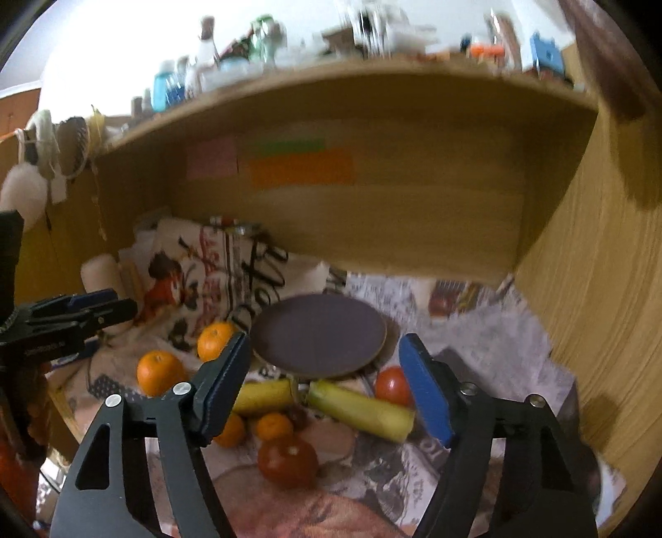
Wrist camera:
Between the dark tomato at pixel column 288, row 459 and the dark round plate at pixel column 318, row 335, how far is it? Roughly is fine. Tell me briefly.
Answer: Roughly 22 cm.
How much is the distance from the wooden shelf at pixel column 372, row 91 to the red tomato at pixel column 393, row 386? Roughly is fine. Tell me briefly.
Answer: ~32 cm
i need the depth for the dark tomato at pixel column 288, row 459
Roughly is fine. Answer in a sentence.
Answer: I'd estimate 15 cm.
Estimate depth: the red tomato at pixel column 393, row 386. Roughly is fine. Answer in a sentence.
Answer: It's about 23 cm away.
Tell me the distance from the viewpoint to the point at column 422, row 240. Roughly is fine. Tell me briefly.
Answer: 43 cm or so.
